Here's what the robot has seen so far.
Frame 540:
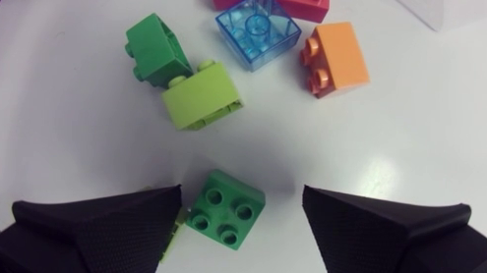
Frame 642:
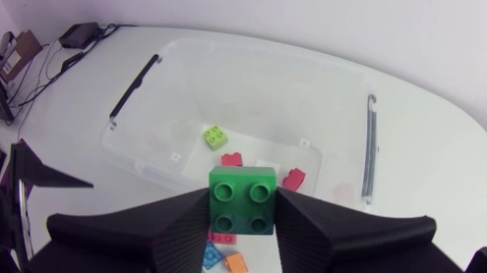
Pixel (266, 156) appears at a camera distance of 38.0 cm.
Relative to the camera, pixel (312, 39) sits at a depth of 50.0 cm.
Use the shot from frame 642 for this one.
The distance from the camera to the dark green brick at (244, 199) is 9.9 cm.
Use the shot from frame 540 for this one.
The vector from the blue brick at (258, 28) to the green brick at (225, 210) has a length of 9.3 cm.
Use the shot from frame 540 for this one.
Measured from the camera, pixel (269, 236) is 12.5 cm away.
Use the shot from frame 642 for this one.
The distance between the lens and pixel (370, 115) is 21.2 cm.
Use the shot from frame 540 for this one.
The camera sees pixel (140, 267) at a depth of 6.6 cm.
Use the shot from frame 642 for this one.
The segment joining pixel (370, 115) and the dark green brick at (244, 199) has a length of 18.4 cm.
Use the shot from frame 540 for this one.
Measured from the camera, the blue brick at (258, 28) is 10.4 cm away.
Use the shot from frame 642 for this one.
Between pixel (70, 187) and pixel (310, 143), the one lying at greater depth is pixel (310, 143).
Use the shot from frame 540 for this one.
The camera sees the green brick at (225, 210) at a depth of 10.7 cm.
